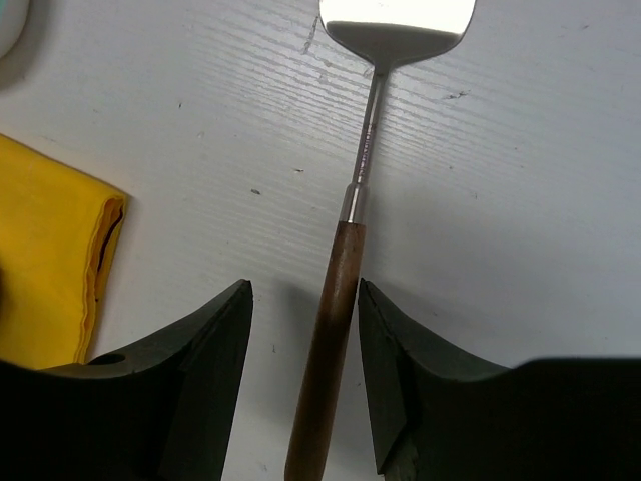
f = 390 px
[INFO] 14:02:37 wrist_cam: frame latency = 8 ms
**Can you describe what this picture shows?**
A gripper with two black fingers is positioned around the wooden handle of a metal spatula on a white, scuffed surface, with a folded yellow cloth to the left.

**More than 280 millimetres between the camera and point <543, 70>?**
No.

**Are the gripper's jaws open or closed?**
The gripper's jaws are open.

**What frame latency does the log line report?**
The log line reports a frame latency of 8 ms.

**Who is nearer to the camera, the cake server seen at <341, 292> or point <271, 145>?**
The cake server seen at <341, 292>.

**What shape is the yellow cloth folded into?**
It is folded into a roughly rectangular shape.

